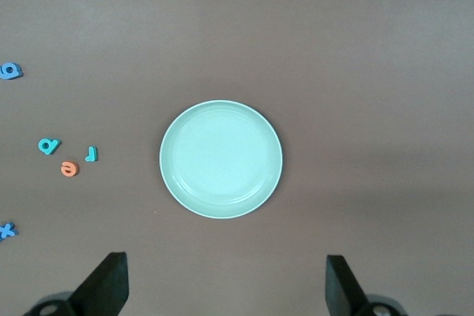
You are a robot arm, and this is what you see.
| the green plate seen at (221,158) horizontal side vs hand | left |
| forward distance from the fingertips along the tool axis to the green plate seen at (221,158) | 0.41 metres |
